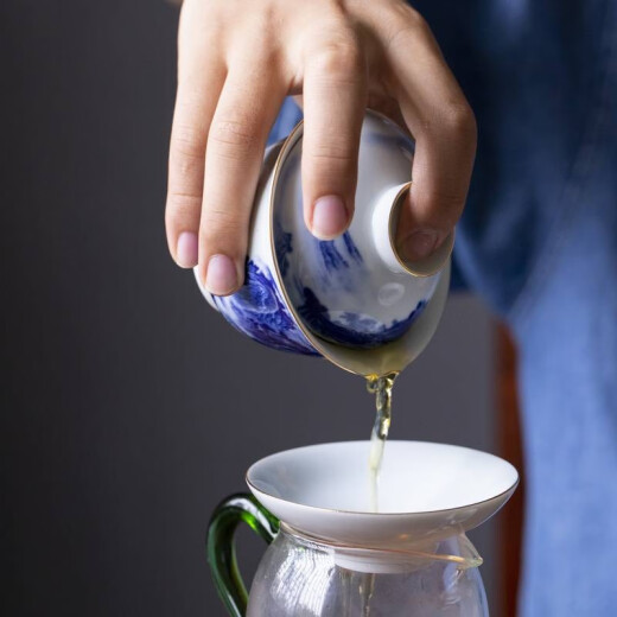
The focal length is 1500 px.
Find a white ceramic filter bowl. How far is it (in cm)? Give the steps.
Location: (404, 491)
Endpoints: (254, 491), (513, 491)
Apparent size = 513 - 254 = 259 px
Actual size ≈ 7.9 cm
Distance from the camera = focal length * actual size / apparent size = 1500 * 7.9 / 259 = 45.8 cm
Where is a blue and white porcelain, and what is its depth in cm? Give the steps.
Location: (339, 271)
Endpoints: (344, 368), (368, 112)
Apparent size = sqrt((368 - 344)^2 + (368 - 112)^2) = 257 px
Actual size ≈ 7.8 cm
Distance from the camera = focal length * actual size / apparent size = 1500 * 7.8 / 257 = 45.5 cm
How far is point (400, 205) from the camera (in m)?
0.451
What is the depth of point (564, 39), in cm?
60.4
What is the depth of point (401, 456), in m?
0.480
